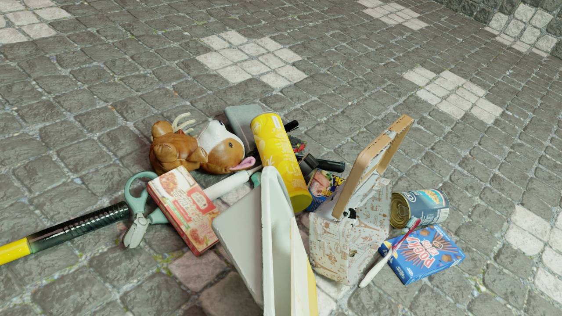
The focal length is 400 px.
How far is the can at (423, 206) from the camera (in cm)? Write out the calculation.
Edge pixels: (390, 212), (449, 205)
Actual size across the line of sight ≈ 12.4 cm
Size in pixels = √((449 − 390)² + (212 − 205)²) = 59 px
Depth = focal length × actual size / size in pixels = 400 × 12.4 / 59 = 84.1 cm
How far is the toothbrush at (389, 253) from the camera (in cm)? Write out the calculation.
Edge pixels: (419, 219), (360, 287)
Actual size across the line of sight ≈ 16.7 cm
Size in pixels = √((419 − 360)² + (287 − 219)²) = 90 px
Depth = focal length × actual size / size in pixels = 400 × 16.7 / 90 = 74.2 cm
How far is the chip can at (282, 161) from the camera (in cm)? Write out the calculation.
Edge pixels: (260, 114), (298, 212)
Actual size across the line of sight ≈ 21.0 cm
Size in pixels = √((298 − 260)² + (212 − 114)²) = 105 px
Depth = focal length × actual size / size in pixels = 400 × 21.0 / 105 = 80.0 cm
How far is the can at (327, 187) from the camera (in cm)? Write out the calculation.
Edge pixels: (339, 176), (306, 210)
Actual size across the line of sight ≈ 9.8 cm
Size in pixels = √((339 − 306)² + (210 − 176)²) = 47 px
Depth = focal length × actual size / size in pixels = 400 × 9.8 / 47 = 83.4 cm
